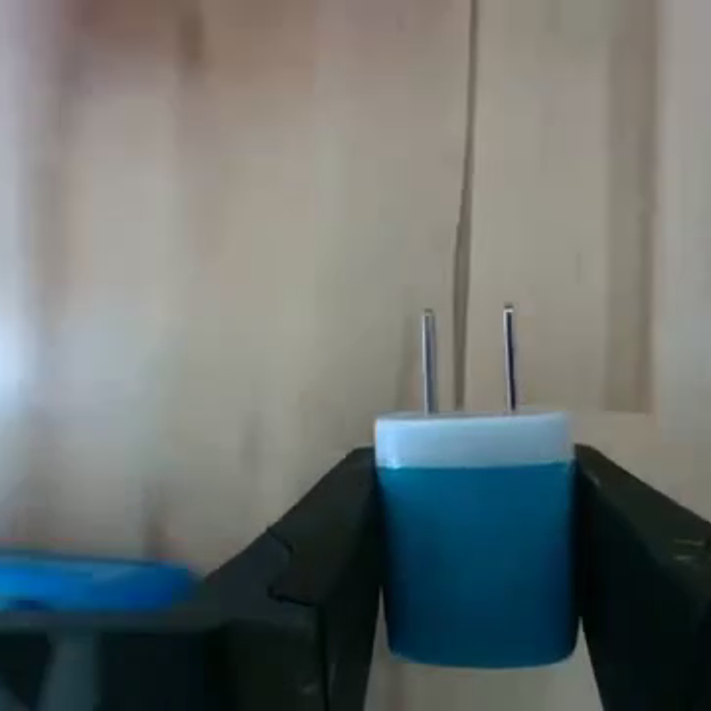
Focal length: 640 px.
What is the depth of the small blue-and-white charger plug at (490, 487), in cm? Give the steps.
True span ≈ 2.6 cm
Opposite edges: (382, 490), (572, 485)
Span in pixels = √((572 - 382)² + (490 - 485)²) = 190 px
Depth = focal length · true span / span in pixels = 640 · 2.6 / 190 = 8.8 cm
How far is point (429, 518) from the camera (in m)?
0.088
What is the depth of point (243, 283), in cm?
16.9
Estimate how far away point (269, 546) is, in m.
0.070
